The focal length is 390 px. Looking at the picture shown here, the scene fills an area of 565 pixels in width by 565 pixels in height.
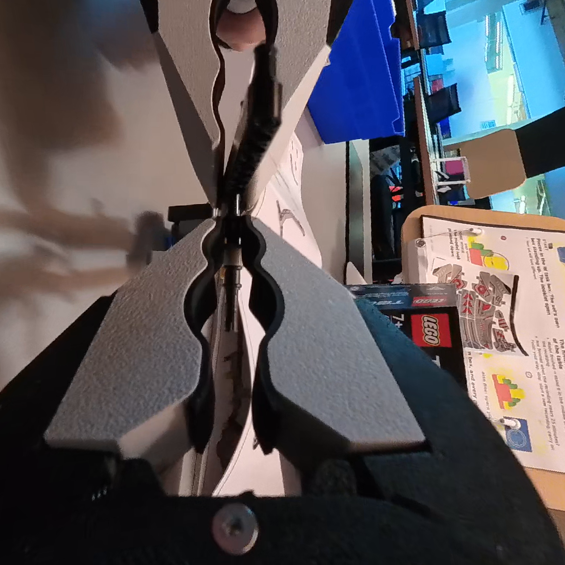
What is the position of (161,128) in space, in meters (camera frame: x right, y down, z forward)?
(-0.075, -0.096, 0.223)

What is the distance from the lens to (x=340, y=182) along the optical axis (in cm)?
60.4

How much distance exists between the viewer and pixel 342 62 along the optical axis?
1.394 feet

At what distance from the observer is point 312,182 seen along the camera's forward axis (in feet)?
1.576

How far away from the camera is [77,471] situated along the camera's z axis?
58 mm

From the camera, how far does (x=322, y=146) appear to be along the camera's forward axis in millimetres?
533

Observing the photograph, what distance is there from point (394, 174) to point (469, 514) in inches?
128.80

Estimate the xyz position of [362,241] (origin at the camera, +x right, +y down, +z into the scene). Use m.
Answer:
(0.135, -0.079, 0.709)

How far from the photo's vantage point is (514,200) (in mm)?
5312

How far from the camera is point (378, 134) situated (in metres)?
0.504

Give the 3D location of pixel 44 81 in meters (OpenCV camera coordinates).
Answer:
(-0.105, -0.090, 0.152)

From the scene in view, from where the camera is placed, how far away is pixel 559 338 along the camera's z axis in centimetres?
49.0

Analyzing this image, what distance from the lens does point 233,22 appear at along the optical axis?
0.181 m
